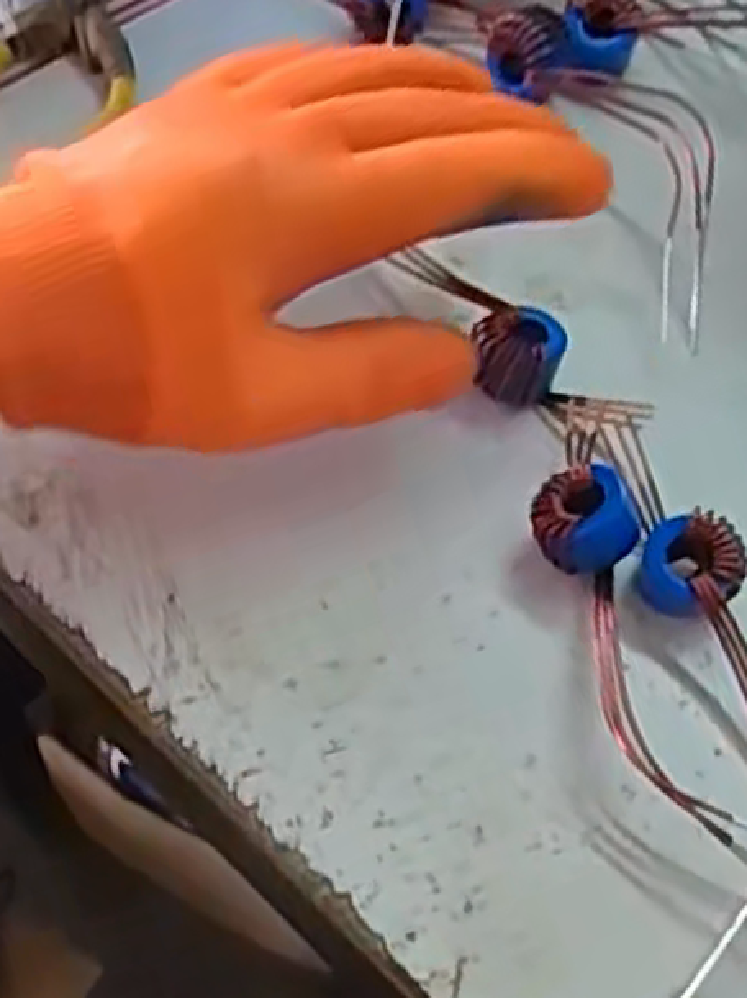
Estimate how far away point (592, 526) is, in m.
0.34
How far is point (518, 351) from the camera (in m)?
0.37
